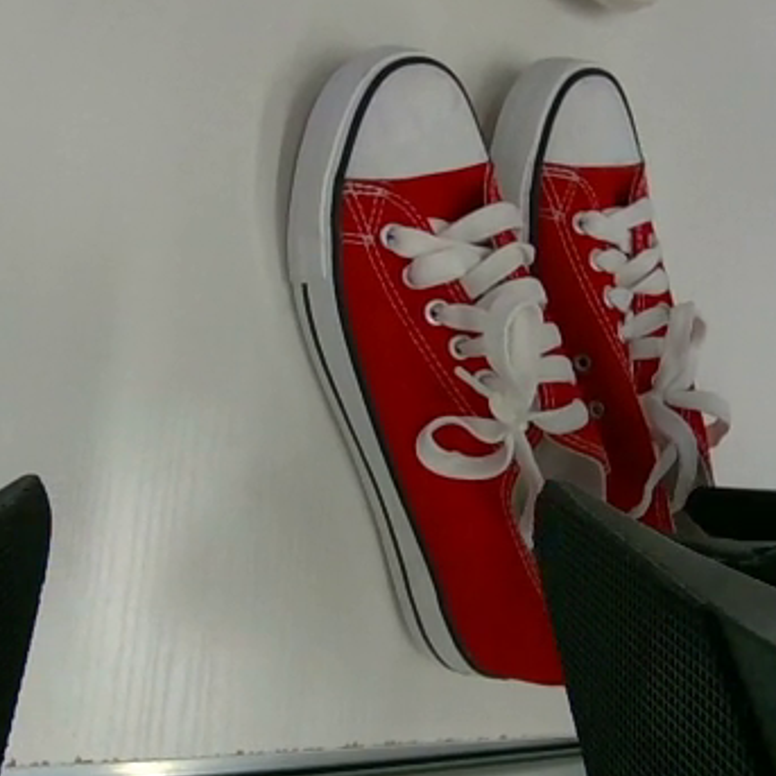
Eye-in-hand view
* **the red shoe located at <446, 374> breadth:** 9 cm
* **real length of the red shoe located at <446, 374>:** 24 cm
